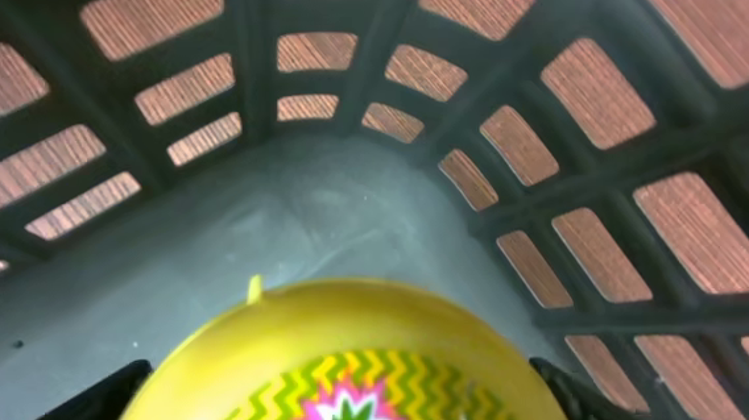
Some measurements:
I need to point straight at the basket at (518, 191). How much left/right, how much up/down? Reply in plain English.
Answer:
4.7 centimeters to the right and 3.3 centimeters up, roughly.
How far to go forward till I'm level with the basket at (518, 191)? Reply in plain English.
Answer:
Around 3.4 centimeters forward.
